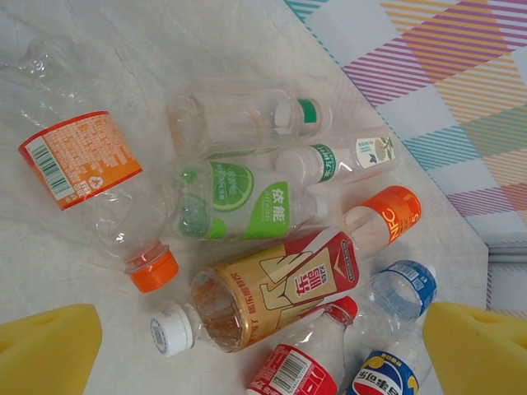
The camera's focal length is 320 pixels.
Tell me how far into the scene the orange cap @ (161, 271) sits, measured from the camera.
0.207 meters

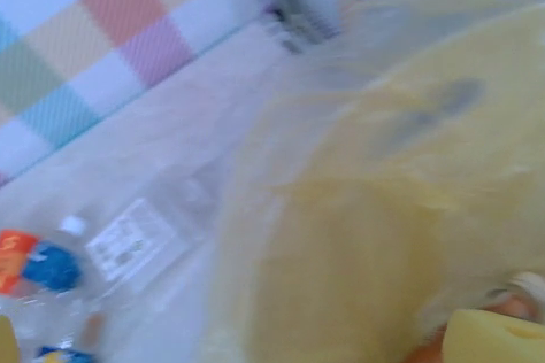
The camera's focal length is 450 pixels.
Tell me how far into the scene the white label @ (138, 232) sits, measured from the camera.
0.496 meters

